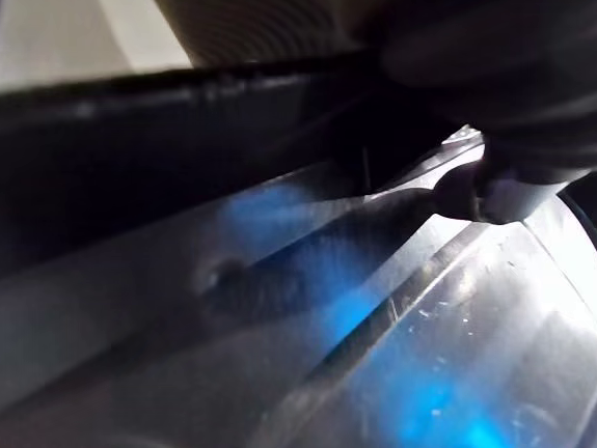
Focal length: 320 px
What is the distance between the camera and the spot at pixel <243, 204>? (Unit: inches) 3.1 inches.
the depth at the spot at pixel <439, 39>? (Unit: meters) 0.046 meters.
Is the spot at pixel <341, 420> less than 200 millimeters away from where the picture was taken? Yes.
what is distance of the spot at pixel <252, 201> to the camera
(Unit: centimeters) 8.1 centimeters.
